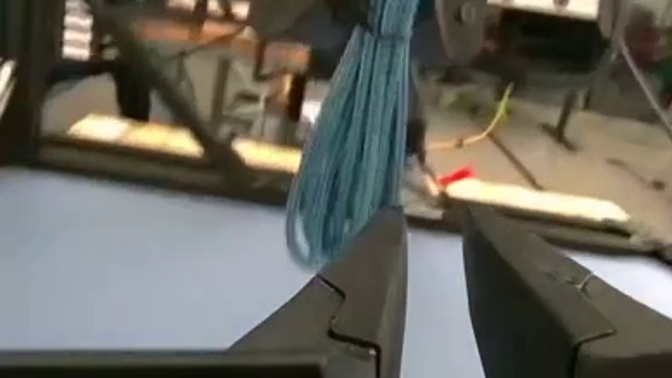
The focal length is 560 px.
how far is it the spot at (28, 270) to the spot at (386, 313)
(in mm)
Answer: That's roughly 447mm.
The spot at (591, 280) or the spot at (28, 270): which one is farther away from the camera?
Answer: The spot at (28, 270), it's more distant.
Quick one: depth of the spot at (386, 313) (mm)?
Answer: Roughly 65mm from the viewpoint.
What is the distance between the camera and the spot at (240, 261) (mm)?
Answer: It's 502mm away.
how far is it the spot at (591, 280) to the spot at (240, 261)
(in mm)
Answer: Around 447mm.
So which is further, the spot at (68, 301) or the spot at (208, 195)?
Answer: Farther: the spot at (208, 195)
From the camera, how far is the spot at (52, 68) (mm)?
Answer: It's about 569mm away.
